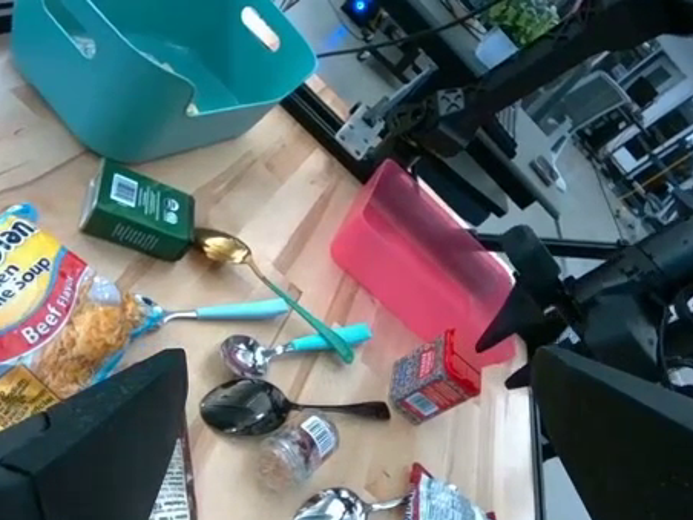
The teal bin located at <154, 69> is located 32 centimetres from the end effector's fingertips.
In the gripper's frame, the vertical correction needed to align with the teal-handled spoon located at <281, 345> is 15 centimetres down.
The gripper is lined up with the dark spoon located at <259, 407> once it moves 5 centimetres to the left and 17 centimetres down.
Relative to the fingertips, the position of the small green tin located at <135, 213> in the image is higher.
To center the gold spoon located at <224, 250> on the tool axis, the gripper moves 9 centimetres to the left and 7 centimetres down.
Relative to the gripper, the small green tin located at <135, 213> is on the left.
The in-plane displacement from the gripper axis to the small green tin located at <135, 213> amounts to 15 centimetres to the left and 3 centimetres down.
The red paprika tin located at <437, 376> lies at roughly 47 centimetres from the camera.
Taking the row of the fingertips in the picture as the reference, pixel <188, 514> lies below it.
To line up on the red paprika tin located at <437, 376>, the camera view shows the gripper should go down.
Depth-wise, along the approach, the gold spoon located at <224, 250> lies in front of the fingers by 33 centimetres.
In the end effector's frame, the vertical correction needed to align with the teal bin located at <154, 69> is 8 centimetres up.
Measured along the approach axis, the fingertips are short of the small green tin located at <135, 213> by 28 centimetres.
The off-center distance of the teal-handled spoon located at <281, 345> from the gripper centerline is 4 centimetres to the left.
